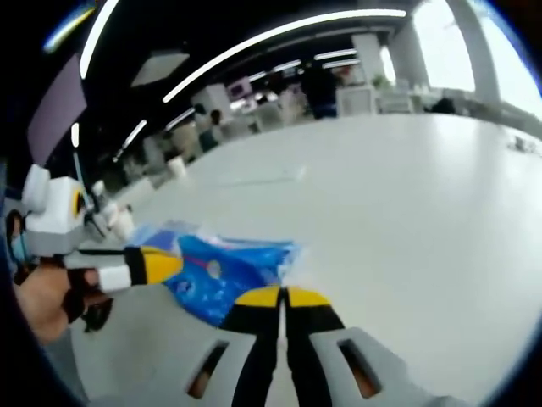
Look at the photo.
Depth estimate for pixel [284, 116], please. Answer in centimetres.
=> 223.1
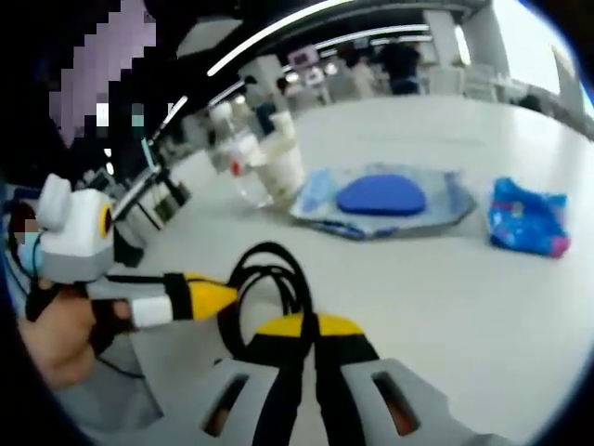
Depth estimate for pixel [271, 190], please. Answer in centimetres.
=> 26.5
